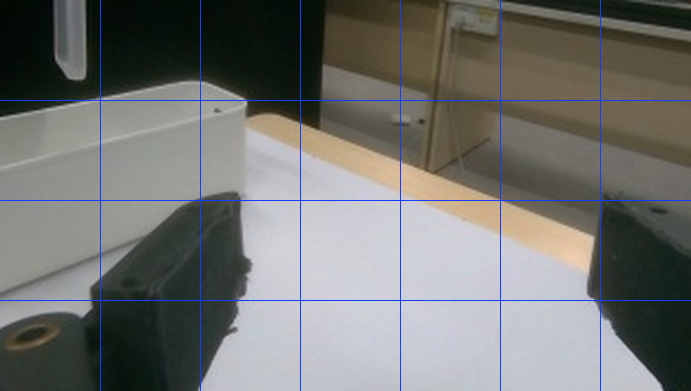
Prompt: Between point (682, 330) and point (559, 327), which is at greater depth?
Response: point (559, 327)

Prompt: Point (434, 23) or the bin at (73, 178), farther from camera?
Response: point (434, 23)

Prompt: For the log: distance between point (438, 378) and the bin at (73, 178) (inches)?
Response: 11.1 inches

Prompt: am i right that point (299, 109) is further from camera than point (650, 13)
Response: yes

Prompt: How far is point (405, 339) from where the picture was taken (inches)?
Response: 12.7 inches

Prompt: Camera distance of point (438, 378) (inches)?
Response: 11.6 inches

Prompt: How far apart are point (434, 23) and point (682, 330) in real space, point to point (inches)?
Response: 72.4 inches

